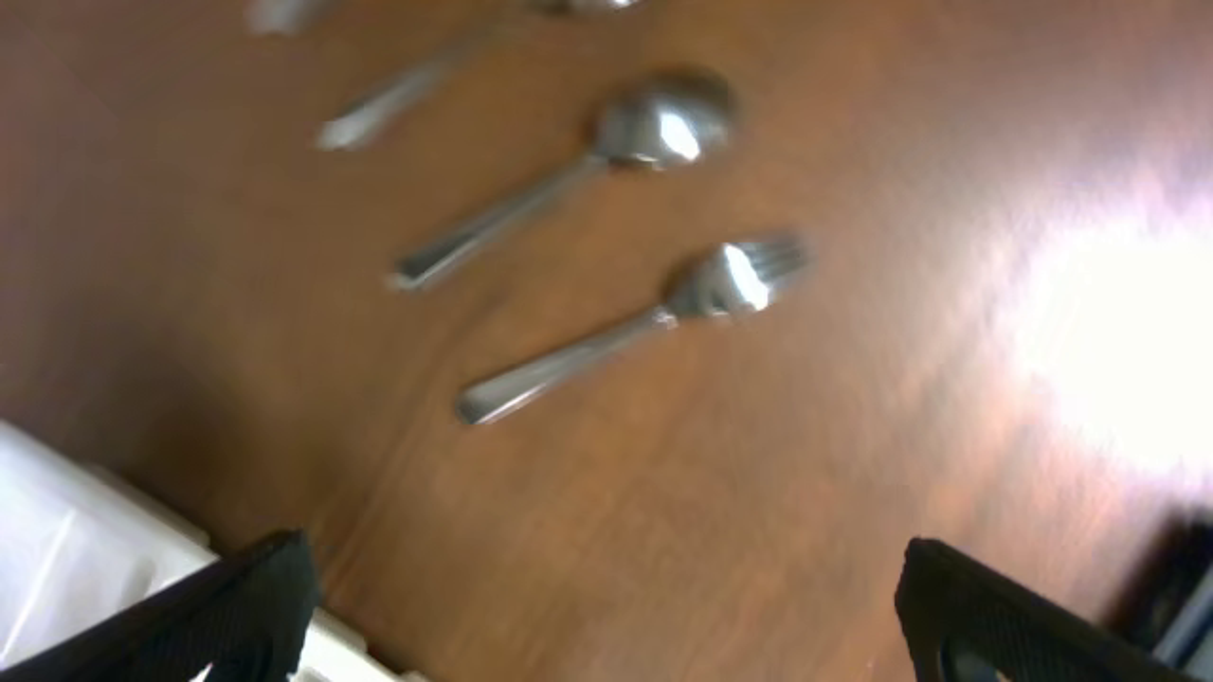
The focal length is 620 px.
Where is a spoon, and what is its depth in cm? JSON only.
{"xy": [668, 124], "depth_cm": 29.3}
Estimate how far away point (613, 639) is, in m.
0.299
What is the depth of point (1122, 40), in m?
0.270
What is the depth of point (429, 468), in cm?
31.0
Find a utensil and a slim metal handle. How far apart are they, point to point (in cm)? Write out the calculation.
Utensil: pixel (730, 287), depth ≈ 29.1 cm
Slim metal handle: pixel (506, 391), depth ≈ 30.4 cm
Gap across the image ≈ 11.9 cm
Depth gap = 30.4 - 29.1 = 1.3 cm
Total distance = sqrt(gap across the image^2 + depth gap^2) = sqrt(11.9^2 + 1.3^2) = 12.0 cm
